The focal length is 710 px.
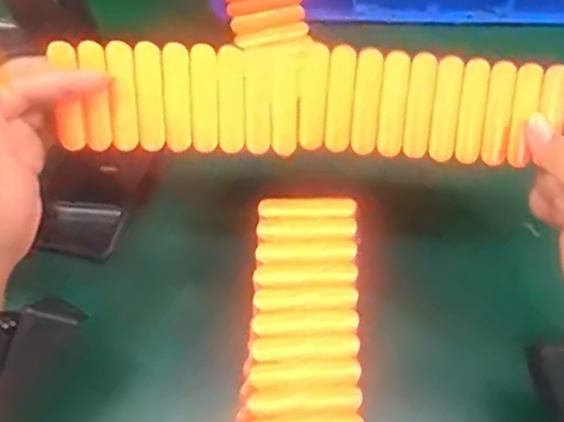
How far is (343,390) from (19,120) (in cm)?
24.7

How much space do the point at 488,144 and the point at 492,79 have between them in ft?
0.13

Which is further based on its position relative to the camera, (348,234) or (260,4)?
(260,4)

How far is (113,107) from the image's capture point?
43.0 cm

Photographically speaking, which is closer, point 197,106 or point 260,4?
point 197,106

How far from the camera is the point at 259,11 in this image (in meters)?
0.59

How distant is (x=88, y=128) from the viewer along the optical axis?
17.09 inches

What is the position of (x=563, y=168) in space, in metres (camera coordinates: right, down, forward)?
(0.163, -0.025, 0.390)

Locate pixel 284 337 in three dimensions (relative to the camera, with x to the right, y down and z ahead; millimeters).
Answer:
(3, 76, 436)

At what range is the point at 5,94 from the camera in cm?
38.9

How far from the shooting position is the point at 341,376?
16.60 inches

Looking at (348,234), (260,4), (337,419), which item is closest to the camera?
(337,419)

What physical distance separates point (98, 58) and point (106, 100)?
25mm

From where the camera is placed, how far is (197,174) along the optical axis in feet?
1.80

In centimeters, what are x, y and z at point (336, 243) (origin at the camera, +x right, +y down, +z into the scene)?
(3.6, 2.0, 45.8)

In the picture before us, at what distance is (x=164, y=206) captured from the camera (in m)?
0.55

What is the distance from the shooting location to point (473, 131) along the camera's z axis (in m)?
0.41

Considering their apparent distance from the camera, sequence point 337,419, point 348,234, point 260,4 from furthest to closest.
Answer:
point 260,4
point 348,234
point 337,419

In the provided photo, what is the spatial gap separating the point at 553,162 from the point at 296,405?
0.671 feet

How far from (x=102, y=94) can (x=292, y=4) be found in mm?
230

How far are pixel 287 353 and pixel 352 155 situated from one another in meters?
0.12

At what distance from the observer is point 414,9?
24.14 inches
